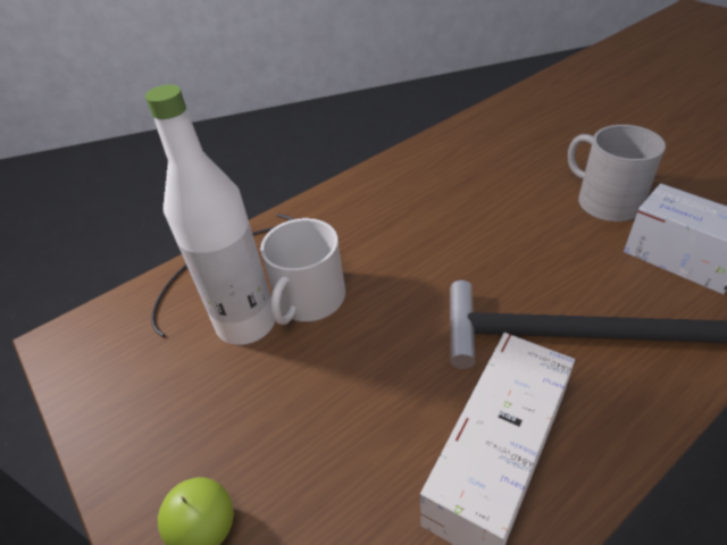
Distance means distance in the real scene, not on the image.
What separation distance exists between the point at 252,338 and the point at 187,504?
0.731ft

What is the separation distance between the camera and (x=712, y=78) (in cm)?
100.1

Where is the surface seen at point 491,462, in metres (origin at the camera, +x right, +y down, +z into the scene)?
(0.105, 0.157, 0.444)

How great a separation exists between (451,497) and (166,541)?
23.9 cm

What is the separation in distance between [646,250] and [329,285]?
0.399m

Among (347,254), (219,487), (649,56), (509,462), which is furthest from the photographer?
(649,56)

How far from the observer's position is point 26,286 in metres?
2.153

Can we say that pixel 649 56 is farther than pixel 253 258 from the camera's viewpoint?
Yes

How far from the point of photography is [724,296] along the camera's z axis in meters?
0.635

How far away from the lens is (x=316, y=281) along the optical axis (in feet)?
2.025

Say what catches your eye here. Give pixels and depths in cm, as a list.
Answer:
- box (495,445): 45.4 cm
- bottle (210,227): 51.9 cm
- mug (617,176): 69.8 cm
- hammer (565,327): 59.5 cm

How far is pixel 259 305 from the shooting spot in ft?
2.031

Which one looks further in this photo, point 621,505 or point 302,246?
point 302,246

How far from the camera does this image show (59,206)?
99.81 inches

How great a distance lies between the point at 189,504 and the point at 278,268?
25.6 centimetres

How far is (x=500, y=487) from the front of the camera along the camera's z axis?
429 millimetres

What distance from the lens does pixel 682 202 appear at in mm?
650

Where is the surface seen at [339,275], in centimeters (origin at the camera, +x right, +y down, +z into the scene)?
(-2.9, 0.3, 64.8)
